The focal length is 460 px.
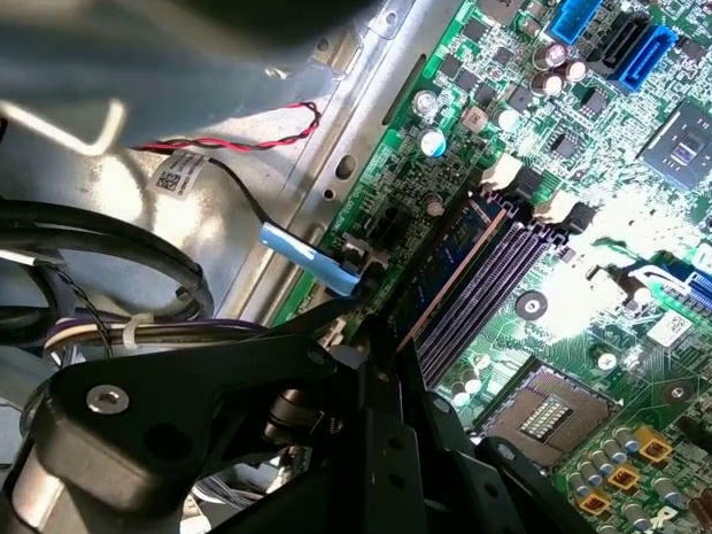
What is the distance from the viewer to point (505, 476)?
3.52 inches

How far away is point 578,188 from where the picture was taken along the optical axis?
14.9cm

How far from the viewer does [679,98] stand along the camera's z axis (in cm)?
13.6

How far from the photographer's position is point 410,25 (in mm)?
133

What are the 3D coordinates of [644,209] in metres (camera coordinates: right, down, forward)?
(0.097, -0.019, 0.151)

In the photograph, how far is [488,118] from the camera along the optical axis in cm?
14.3

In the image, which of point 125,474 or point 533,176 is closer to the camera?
point 125,474

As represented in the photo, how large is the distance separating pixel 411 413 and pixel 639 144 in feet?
0.373

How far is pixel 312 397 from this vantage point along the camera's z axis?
0.091 m

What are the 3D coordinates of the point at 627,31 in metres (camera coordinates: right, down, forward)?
(0.078, -0.068, 0.128)

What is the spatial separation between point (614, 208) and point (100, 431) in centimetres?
15.7

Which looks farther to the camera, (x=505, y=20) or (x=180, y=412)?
(x=505, y=20)

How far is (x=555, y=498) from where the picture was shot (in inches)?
3.35

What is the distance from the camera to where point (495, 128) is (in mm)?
144

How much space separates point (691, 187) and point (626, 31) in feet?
0.185

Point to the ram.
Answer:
[446, 264]

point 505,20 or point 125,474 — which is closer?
point 125,474
